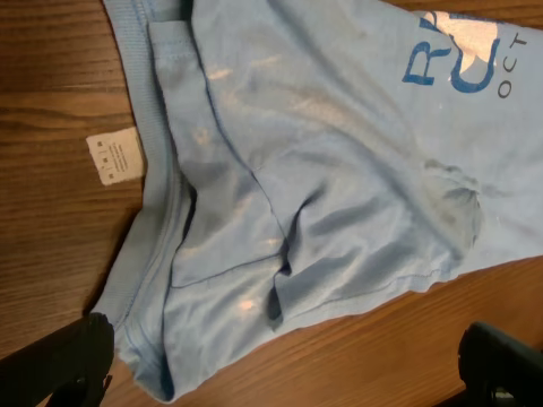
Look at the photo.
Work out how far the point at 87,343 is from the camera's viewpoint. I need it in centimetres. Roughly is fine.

9

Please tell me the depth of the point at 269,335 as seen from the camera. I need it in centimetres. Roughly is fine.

27

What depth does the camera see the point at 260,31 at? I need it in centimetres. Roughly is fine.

20

